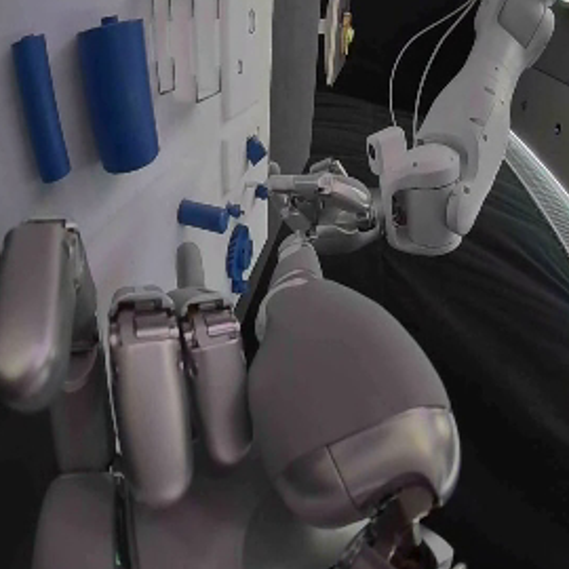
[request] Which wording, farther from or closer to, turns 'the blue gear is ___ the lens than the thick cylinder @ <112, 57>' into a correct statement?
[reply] farther from
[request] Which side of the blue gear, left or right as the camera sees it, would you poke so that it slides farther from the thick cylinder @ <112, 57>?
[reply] left
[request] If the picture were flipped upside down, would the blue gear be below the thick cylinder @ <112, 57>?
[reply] no
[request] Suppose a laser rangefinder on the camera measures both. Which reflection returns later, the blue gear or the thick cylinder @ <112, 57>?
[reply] the blue gear
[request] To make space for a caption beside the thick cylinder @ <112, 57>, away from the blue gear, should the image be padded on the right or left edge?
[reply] left
